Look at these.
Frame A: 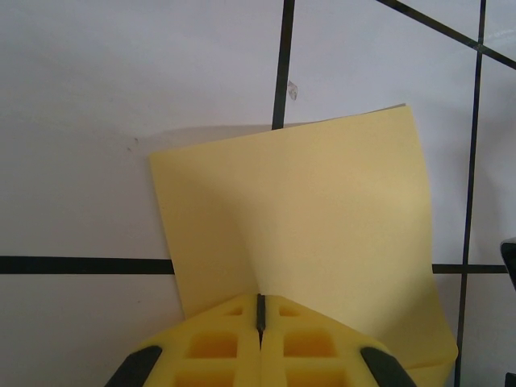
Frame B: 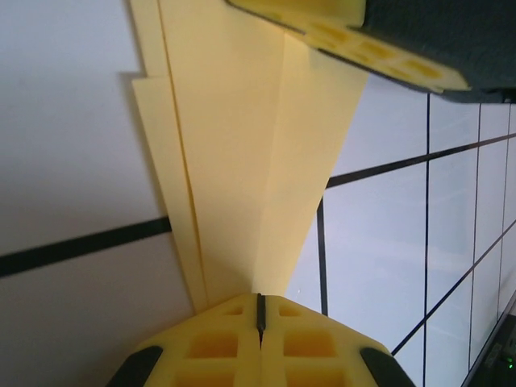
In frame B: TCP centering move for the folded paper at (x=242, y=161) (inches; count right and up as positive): (-0.2, 1.6)
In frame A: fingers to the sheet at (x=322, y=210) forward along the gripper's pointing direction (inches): 1.0
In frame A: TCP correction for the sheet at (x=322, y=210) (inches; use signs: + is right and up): (0.8, 0.8)
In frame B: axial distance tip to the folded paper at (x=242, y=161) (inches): 0.7
